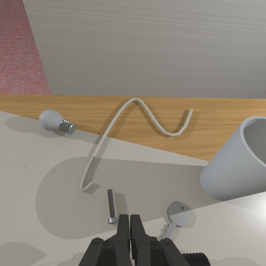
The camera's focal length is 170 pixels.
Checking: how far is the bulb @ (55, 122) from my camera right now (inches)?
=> 8.7 in
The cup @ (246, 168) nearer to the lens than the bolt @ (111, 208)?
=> yes
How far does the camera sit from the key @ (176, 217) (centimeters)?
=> 19.6 cm
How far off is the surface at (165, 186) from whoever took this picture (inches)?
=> 8.6 in
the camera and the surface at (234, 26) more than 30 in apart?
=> no
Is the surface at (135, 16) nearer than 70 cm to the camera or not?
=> yes
